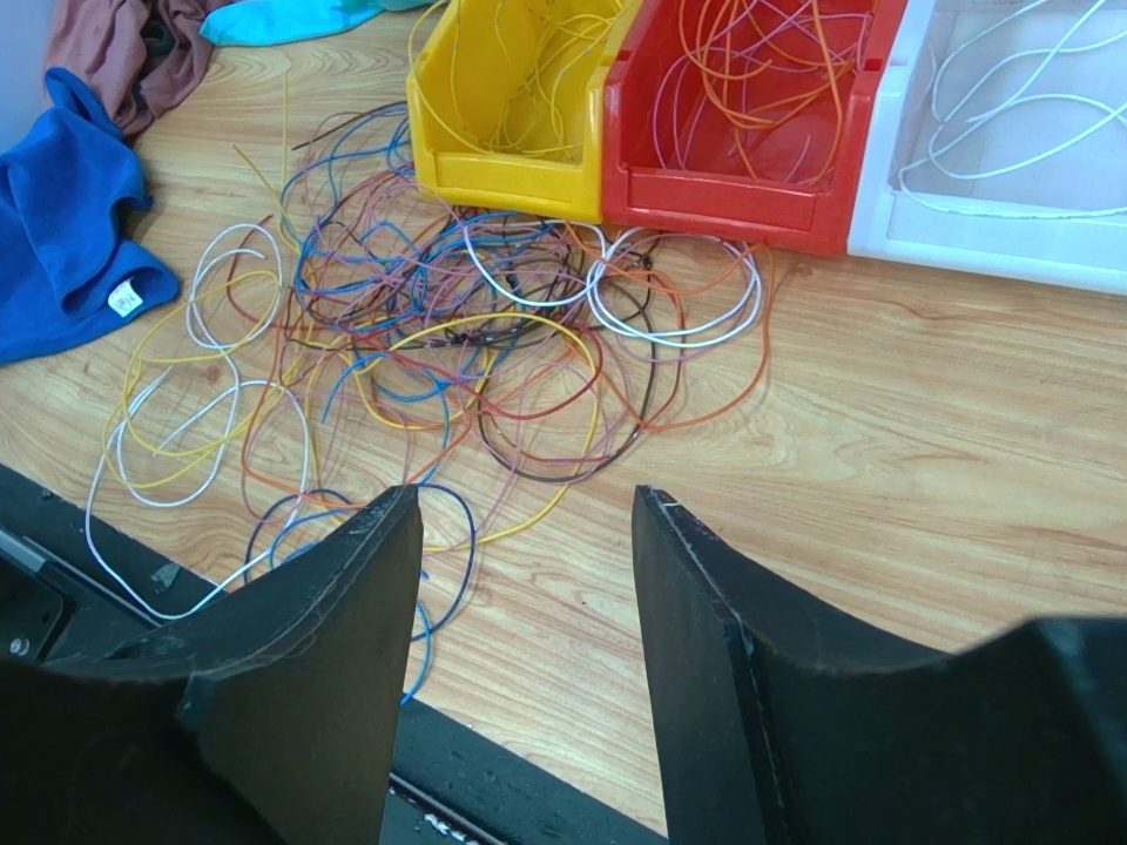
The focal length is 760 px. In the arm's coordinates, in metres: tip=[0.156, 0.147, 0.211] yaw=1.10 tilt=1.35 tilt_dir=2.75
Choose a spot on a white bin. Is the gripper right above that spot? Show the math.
White bin: at (1019, 247)
Going straight down, the gripper lands at: (702, 655)
Error right in the picture: about 0.148 m
Error up in the picture: about 0.143 m
Picture right, in the arm's axes = (cos(yaw), sin(yaw)) = (cos(1.10), sin(1.10)) = (0.454, 0.891)
Picture up, in the arm's axes = (-sin(yaw), cos(yaw)) = (-0.891, 0.454)
Move = error right * picture right + error up * picture up = 0.148 * (0.454, 0.891) + 0.143 * (-0.891, 0.454) = (-0.060, 0.197) m
Target = tip + move = (0.156, 0.147) + (-0.060, 0.197) = (0.096, 0.344) m
Length of the move = sqrt((-0.060)^2 + 0.197^2) = 0.206 m
Lined up (within 0.02 m)? 0.206 >= 0.02, so no
